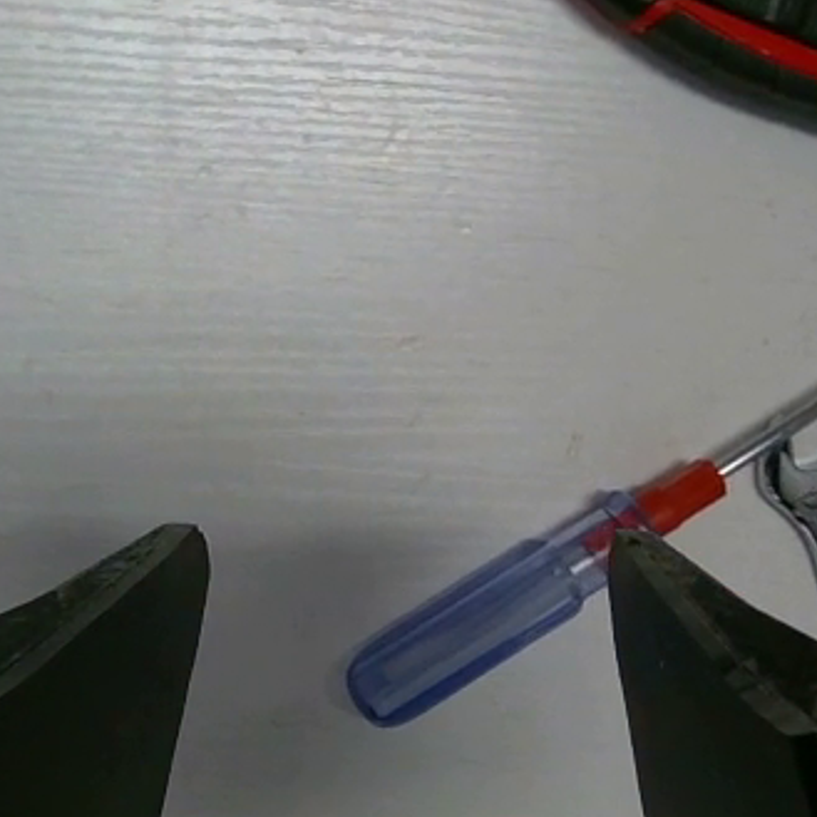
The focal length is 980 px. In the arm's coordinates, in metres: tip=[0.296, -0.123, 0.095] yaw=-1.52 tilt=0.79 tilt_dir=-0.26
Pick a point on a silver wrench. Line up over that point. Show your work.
Silver wrench: at (813, 492)
Going straight down, the gripper lands at: (316, 466)
Gap right in the image: about 0.132 m
Gap up in the image: about -0.013 m
Image right, in the arm's axes = (cos(yaw), sin(yaw)) = (cos(-1.52), sin(-1.52)) = (0.051, -0.999)
Image up, in the arm's axes = (-sin(yaw), cos(yaw)) = (0.999, 0.051)
Move = gap right * image right + gap up * image up = 0.132 * (0.051, -0.999) + (-0.013) * (0.999, 0.051) = (-0.006, -0.133) m
Goal = tip + move = (0.296, -0.123) + (-0.006, -0.133) = (0.290, -0.256) m
Distance to move = sqrt((-0.006)^2 + (-0.133)^2) = 0.133 m
Lined up to begin with (within 0.02 m)? 0.133 >= 0.02, so no
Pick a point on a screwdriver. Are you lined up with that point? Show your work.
Screwdriver: at (438, 649)
Going straight down, the gripper lands at: (316, 466)
Gap right in the image: about 0.026 m
Gap up in the image: about -0.042 m
Image right, in the arm's axes = (cos(yaw), sin(yaw)) = (cos(-1.52), sin(-1.52)) = (0.051, -0.999)
Image up, in the arm's axes = (-sin(yaw), cos(yaw)) = (0.999, 0.051)
Move = gap right * image right + gap up * image up = 0.026 * (0.051, -0.999) + (-0.042) * (0.999, 0.051) = (-0.041, -0.028) m
Goal = tip + move = (0.296, -0.123) + (-0.041, -0.028) = (0.255, -0.151) m
Distance to move = sqrt((-0.041)^2 + (-0.028)^2) = 0.050 m
Lined up (within 0.02 m)? 0.050 >= 0.02, so no
